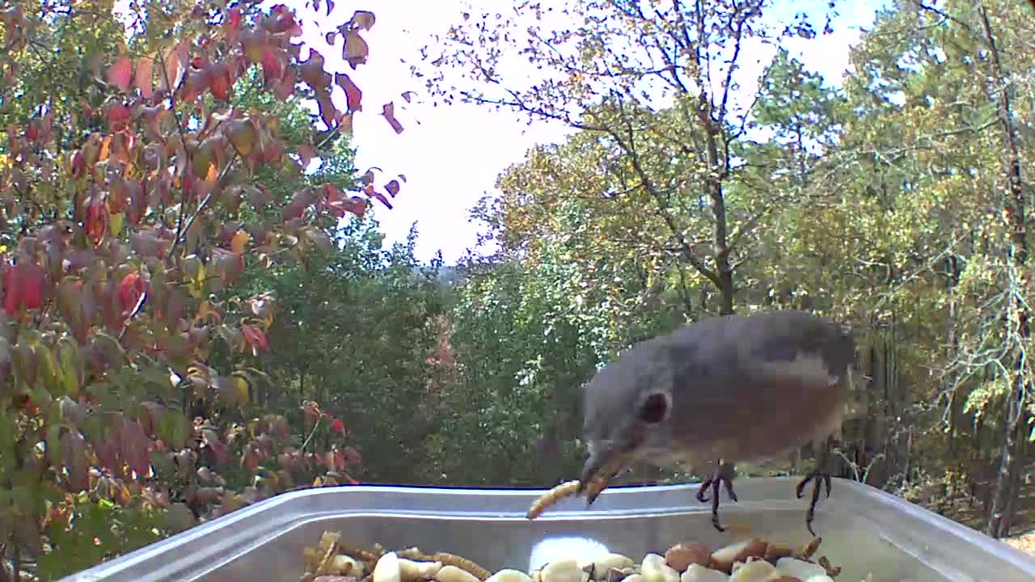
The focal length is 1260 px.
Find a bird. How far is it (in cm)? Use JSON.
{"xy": [721, 398], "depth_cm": 44.2}
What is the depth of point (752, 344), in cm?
45.5
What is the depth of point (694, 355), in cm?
44.7
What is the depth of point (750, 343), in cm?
45.5
